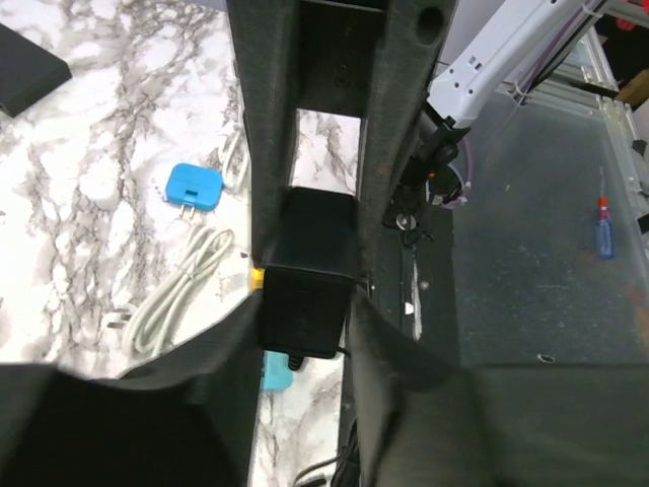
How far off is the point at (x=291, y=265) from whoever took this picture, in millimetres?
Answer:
110 millimetres.
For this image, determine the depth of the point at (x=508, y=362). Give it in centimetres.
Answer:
53.0 centimetres.
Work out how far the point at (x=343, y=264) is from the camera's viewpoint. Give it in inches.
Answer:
4.5 inches.
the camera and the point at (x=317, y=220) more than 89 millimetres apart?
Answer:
Yes.
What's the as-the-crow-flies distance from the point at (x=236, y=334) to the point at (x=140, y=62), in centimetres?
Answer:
63.7 centimetres.
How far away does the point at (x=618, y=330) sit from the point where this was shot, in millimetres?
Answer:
601 millimetres.
